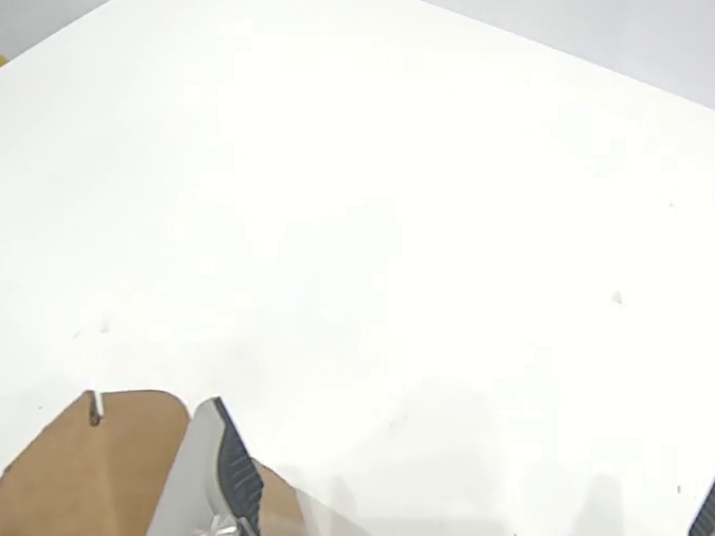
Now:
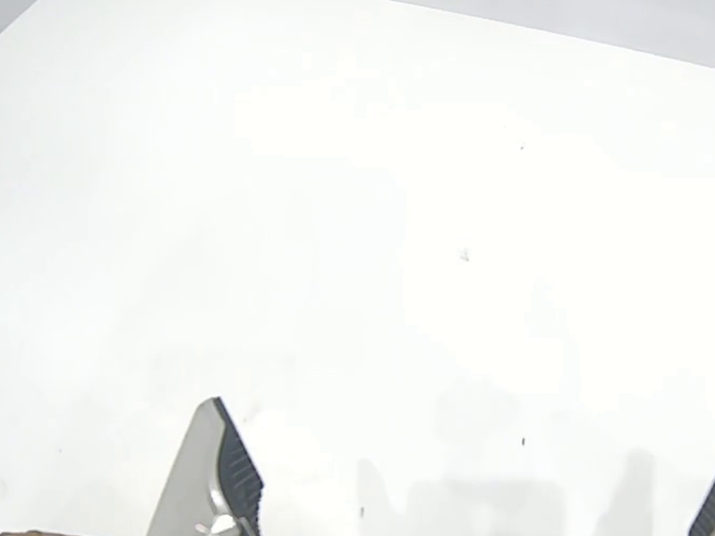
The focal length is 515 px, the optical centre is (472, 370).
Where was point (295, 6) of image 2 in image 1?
[444, 30]
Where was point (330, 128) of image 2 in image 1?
[481, 152]
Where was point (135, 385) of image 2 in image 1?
[270, 371]
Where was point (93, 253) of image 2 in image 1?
[226, 229]
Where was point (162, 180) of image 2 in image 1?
[303, 170]
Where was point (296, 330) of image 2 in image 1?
[446, 344]
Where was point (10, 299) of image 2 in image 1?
[128, 260]
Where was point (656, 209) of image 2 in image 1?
out of view
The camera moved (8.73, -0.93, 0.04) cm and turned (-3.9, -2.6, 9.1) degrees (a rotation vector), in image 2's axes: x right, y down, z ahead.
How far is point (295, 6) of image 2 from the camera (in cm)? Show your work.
Match in image 1: (444, 30)
Lens distortion: too large to triangulate
Estimated depth ≈ 38.0 cm
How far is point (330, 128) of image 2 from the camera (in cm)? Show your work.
Match in image 1: (481, 152)
Lens distortion: small
Corrected for the turn = (481, 152) rotated by (3.9, 2.6, -9.1) degrees = (466, 109)
Disparity in x = 466 - 330 = 136 px
Pixels from centre = 466 - 472 = -6 px
Depth = (focal length × move right - pixels from centre × move ahead) / disparity = (515 × 8.73 - (-6) × 0.04) / 136 = (4495.95 - (-0.24)) / 136 = 4496.19 / 136 = 33.1 cm
